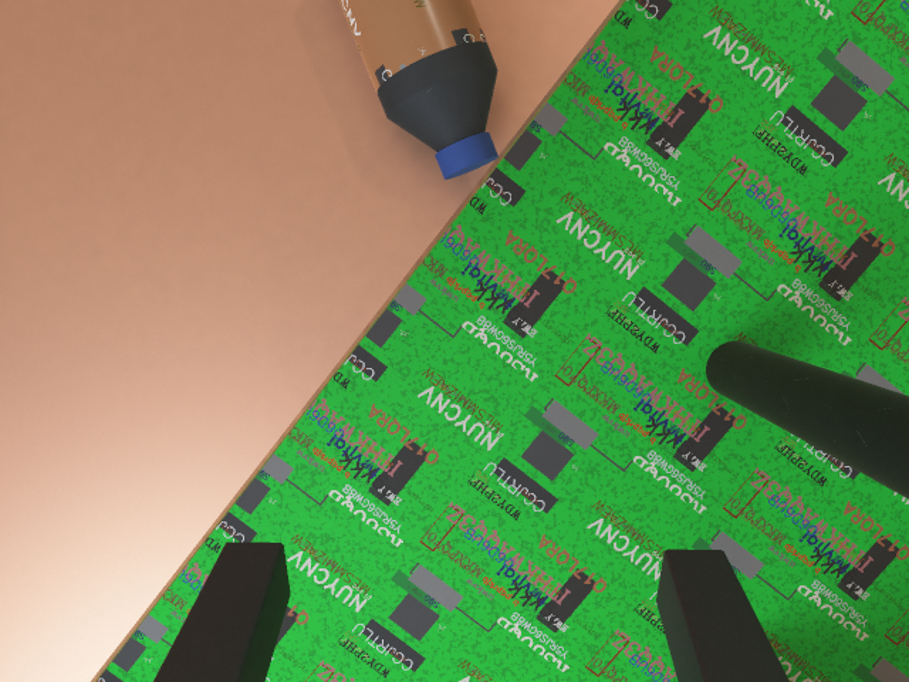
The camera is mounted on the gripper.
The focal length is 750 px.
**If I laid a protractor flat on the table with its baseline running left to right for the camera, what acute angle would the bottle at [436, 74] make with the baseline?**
68 degrees

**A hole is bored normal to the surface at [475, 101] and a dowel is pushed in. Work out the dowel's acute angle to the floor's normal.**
49 degrees

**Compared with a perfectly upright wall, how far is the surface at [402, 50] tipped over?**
69 degrees

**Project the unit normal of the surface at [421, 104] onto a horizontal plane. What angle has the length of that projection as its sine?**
43 degrees

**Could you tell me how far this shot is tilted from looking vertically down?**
7 degrees

